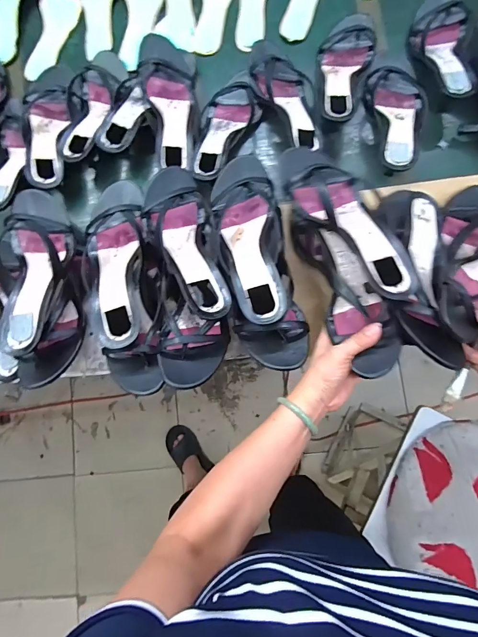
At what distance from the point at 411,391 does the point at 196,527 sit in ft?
3.71

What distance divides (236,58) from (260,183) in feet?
1.07

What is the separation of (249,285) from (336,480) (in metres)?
1.00

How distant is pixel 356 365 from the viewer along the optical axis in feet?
1.42

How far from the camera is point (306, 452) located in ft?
4.16

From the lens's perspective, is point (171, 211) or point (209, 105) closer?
point (171, 211)

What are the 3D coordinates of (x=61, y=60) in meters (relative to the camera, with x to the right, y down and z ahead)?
(-0.336, -0.489, 0.701)

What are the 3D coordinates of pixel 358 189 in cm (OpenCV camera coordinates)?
(15.8, -16.9, 48.7)

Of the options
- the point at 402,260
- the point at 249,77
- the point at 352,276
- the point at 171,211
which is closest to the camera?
the point at 402,260

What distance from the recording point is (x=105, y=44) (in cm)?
70.2

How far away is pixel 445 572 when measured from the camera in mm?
644

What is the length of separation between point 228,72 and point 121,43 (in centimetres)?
21.4

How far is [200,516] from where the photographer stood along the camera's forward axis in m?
0.35

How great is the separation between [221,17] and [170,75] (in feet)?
0.63

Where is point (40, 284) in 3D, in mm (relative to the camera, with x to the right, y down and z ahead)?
(-279, -47, 521)

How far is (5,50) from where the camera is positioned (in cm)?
73.0

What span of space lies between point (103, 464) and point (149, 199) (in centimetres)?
113.0

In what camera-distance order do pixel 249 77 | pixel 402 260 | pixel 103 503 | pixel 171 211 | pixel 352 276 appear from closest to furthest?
pixel 402 260 < pixel 352 276 < pixel 171 211 < pixel 249 77 < pixel 103 503

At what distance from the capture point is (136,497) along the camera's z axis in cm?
128.7

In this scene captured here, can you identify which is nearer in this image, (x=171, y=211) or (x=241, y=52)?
(x=171, y=211)

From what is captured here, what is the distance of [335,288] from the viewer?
0.45 metres

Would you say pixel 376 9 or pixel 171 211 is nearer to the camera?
pixel 171 211

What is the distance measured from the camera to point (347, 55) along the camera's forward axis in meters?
0.66
